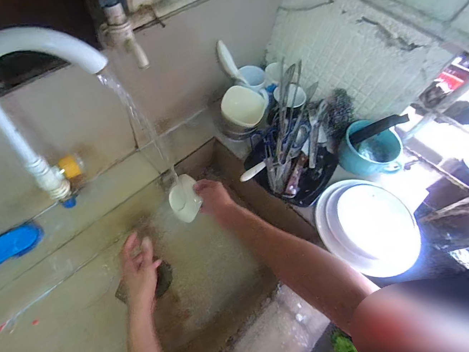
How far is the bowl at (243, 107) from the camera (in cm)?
66.0
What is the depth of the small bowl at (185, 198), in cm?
63.5
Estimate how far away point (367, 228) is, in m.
0.582
